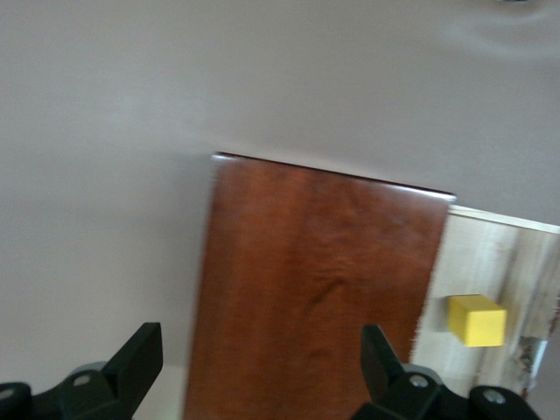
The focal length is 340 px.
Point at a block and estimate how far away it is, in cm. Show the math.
Position in the image: (477, 319)
Edge pixels: (476, 295), (476, 346)
Span in pixels = 346 - 295 = 51 px
Physical span ~ 6.9 cm
Distance = focal length * physical span / span in pixels = 340 * 6.9 / 51 = 46.0 cm
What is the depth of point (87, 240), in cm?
60.6
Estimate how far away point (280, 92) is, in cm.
55.8
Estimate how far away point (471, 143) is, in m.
0.56
